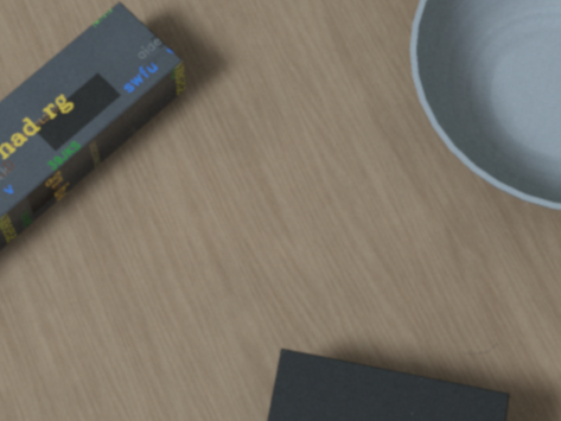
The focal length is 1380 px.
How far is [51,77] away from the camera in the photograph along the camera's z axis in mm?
697

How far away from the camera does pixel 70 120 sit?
0.689 m

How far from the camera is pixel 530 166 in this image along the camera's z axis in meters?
0.722

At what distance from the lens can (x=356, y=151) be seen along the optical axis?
728mm

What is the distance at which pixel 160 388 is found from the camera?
681 mm

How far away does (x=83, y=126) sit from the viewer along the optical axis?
2.258 feet

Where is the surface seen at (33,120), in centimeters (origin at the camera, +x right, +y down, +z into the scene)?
(-12.4, -4.5, 68.8)

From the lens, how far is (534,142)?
72.9cm

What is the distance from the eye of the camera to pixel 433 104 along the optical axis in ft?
2.298

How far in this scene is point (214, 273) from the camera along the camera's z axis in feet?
2.304
